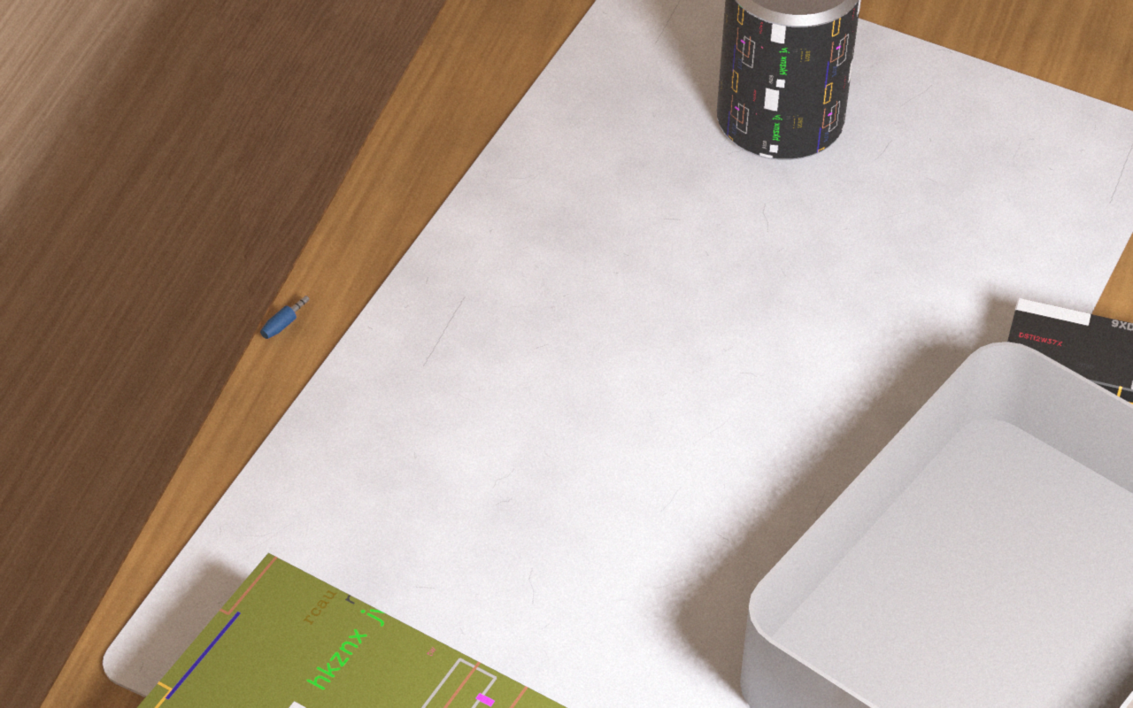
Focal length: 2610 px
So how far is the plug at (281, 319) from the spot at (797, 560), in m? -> 0.33
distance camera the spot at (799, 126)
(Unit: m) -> 1.46
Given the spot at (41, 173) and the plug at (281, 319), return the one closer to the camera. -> plug at (281, 319)
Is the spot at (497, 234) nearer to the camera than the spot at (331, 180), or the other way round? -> spot at (497, 234)
